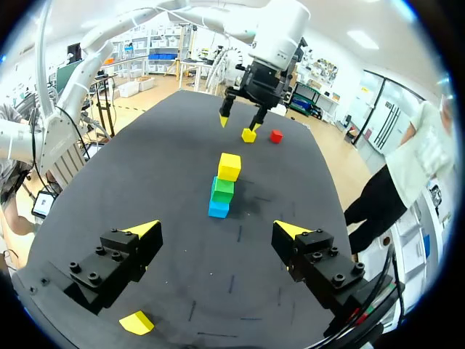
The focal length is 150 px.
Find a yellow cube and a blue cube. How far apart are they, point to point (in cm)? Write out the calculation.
Yellow cube: pixel (229, 163), depth ≈ 23.1 cm
Blue cube: pixel (219, 210), depth ≈ 24.5 cm
Difference in the image plane ≈ 7.8 cm
Depth difference = 24.5 − 23.1 = 1.4 cm
Total distance = √(difference in the image plane² + depth difference²) = √(7.8² + 1.4²) = 7.9 cm
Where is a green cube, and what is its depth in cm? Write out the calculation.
Location: (221, 188)
Opposite edges: (220, 202), (224, 180)
Size in pixels = √((224 − 220)² + (202 − 180)²) = 22 px
Real size ≈ 3.5 cm
Depth = focal length × real size / size in pixels = 150 × 3.5 / 22 = 23.9 cm
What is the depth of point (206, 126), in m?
0.47
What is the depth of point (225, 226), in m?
0.25
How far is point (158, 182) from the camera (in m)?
0.29
